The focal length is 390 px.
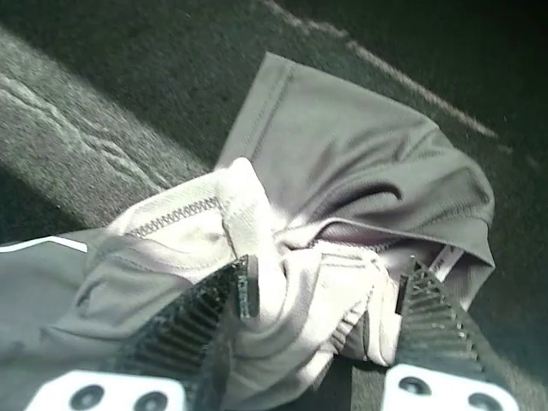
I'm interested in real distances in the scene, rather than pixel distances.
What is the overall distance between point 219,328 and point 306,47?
0.179 m

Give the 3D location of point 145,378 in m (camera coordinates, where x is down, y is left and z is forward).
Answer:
(0.030, 0.023, 0.069)

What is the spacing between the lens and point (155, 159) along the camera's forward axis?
22.6 centimetres

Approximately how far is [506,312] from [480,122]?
0.107 meters

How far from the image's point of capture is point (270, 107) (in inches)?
8.68

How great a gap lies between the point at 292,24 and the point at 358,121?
67mm

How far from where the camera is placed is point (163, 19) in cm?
22.3

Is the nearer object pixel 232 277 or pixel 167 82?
pixel 232 277

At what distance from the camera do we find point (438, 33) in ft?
0.725

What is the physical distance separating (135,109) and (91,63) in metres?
0.037

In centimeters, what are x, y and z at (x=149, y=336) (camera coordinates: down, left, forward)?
(2.7, 2.6, 8.2)

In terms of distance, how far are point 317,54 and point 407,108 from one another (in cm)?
5.9

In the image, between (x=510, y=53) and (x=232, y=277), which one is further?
(x=510, y=53)

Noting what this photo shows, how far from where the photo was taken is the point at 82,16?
22.5 centimetres

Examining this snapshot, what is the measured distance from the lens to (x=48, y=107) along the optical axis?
229mm

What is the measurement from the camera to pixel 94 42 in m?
0.225

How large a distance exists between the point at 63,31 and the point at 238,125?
0.385 ft

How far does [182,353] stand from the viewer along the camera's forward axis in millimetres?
80

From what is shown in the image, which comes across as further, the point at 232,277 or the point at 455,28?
the point at 455,28

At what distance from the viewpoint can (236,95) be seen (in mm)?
223

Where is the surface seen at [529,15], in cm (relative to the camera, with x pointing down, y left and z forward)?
(-10.7, -14.4, 21.9)
